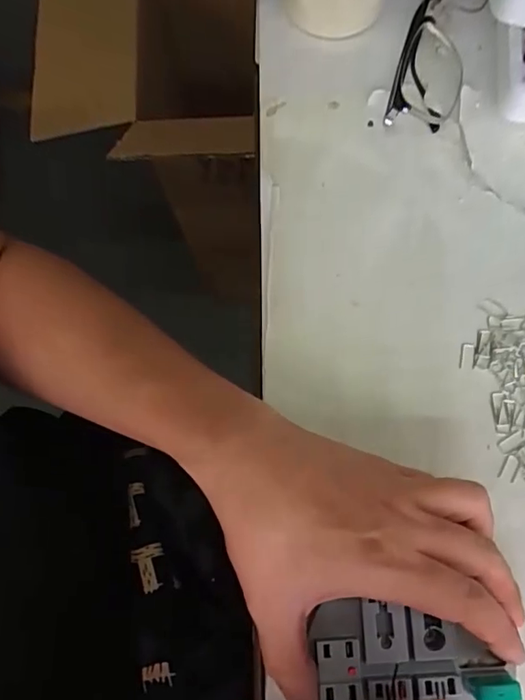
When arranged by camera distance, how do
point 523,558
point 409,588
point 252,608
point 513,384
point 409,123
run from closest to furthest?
point 409,588
point 252,608
point 523,558
point 513,384
point 409,123

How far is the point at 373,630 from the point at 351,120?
0.303 meters

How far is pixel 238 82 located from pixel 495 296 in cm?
95.4

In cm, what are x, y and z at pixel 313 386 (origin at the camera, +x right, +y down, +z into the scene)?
(3.1, 2.4, 30.6)

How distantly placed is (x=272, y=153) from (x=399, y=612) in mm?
281

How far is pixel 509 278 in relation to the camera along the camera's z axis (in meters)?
0.313

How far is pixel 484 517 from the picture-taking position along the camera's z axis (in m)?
0.237

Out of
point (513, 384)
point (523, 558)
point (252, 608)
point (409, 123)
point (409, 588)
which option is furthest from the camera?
point (409, 123)

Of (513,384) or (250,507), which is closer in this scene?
(250,507)

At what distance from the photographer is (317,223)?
33.4 centimetres

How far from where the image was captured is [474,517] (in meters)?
0.236

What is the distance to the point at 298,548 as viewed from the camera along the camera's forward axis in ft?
0.701

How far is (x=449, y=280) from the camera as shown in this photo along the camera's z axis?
0.317 m

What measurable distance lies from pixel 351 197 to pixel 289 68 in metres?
0.147

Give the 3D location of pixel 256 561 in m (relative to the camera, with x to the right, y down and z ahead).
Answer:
(-0.002, 0.094, 0.220)

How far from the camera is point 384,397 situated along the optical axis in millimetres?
297

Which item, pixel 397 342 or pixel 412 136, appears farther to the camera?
pixel 412 136

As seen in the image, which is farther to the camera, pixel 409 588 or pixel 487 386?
pixel 487 386

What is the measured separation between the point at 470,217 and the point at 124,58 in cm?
101.9

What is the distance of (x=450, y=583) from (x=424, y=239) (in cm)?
20.5

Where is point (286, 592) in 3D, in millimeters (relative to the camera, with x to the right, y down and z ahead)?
(11, 108, 217)

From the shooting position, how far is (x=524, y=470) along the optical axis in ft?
0.894

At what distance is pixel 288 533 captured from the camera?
0.216 meters
